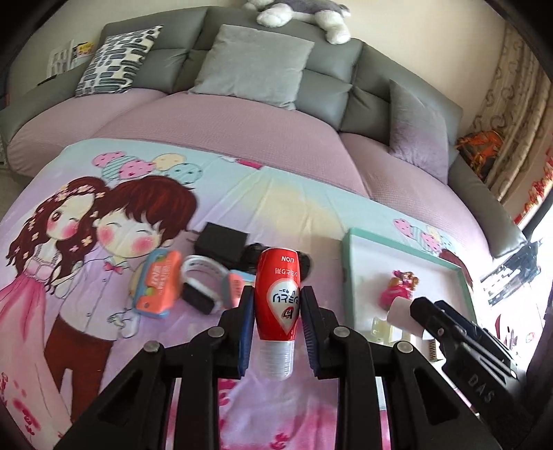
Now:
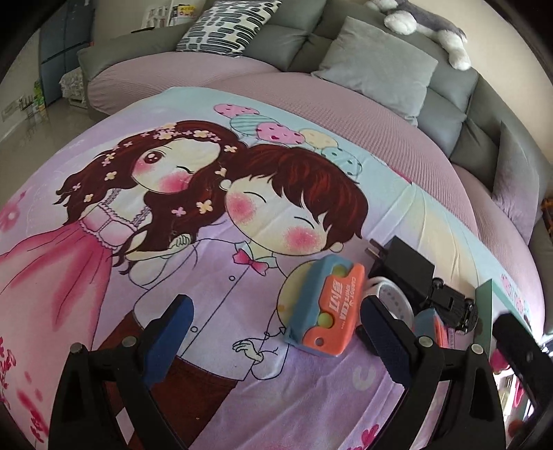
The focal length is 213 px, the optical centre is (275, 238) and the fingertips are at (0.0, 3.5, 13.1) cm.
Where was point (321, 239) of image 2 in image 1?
[157, 240]
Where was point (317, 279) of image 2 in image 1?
[145, 268]
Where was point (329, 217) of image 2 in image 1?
[164, 223]
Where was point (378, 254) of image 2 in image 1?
[196, 239]
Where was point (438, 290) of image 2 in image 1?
[257, 253]
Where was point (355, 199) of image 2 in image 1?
[186, 203]
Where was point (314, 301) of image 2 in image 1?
[142, 282]
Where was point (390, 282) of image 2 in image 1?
[200, 257]
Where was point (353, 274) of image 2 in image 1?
[169, 258]
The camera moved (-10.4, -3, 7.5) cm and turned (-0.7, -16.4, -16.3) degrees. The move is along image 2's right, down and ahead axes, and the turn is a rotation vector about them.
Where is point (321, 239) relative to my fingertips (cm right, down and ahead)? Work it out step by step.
Match in image 1: (157, 240)
Lens distortion: too large to triangulate
Depth by eye ≈ 17.2 cm
Right of the camera = (x - centre x) * depth / focal length = (321 - 275) * 17.2 / 213 = 3.7 cm
Down from the camera = (y - centre y) * depth / focal length = (239 - 238) * 17.2 / 213 = 0.1 cm
From the fingertips = (right, down, depth) - fingertips = (3.7, 0.1, 17.2) - (0.0, 3.5, 13.1) = (3.7, -3.4, 4.1) cm
If I closed now, would that point be between the fingertips? no
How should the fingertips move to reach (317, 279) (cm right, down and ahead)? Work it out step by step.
Match in image 1: (145, 268)
Lens distortion: too large to triangulate
Depth by eye ≈ 13.6 cm
Right of the camera = (x - centre x) * depth / focal length = (317 - 275) * 13.6 / 213 = 2.7 cm
Down from the camera = (y - centre y) * depth / focal length = (279 - 238) * 13.6 / 213 = 2.6 cm
From the fingertips = (right, down, depth) - fingertips = (2.7, 2.6, 13.6) - (0.0, 3.5, 13.1) = (2.7, -0.9, 0.5) cm
If I closed now, would that point be between the fingertips? maybe
